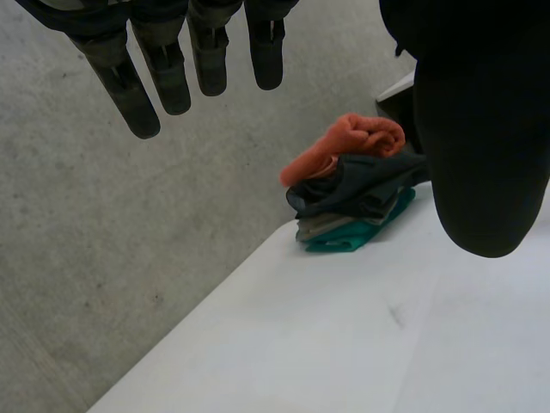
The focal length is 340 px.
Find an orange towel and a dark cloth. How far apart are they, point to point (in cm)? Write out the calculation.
Orange towel: at (356, 133), depth ~ 57.6 cm
Dark cloth: at (365, 182), depth ~ 55.1 cm
Difference across the image ~ 8.6 cm
Depth difference = 57.6 - 55.1 = 2.5 cm
Total distance = sqrt(difference across the image**2 + depth difference**2) = sqrt(8.6**2 + 2.5**2) = 9.0 cm
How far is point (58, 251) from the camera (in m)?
0.612
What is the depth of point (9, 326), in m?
0.542
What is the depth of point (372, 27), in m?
1.872
